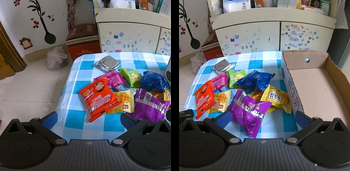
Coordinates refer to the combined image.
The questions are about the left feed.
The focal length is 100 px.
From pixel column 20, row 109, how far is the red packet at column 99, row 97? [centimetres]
~74.3 centimetres
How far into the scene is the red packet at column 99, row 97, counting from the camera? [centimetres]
~24.9 centimetres
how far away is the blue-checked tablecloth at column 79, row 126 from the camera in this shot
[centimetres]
~24.6 centimetres
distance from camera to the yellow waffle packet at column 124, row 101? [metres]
~0.235 metres
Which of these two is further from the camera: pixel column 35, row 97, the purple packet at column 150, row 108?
pixel column 35, row 97
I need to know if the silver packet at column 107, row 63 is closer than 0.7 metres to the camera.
yes
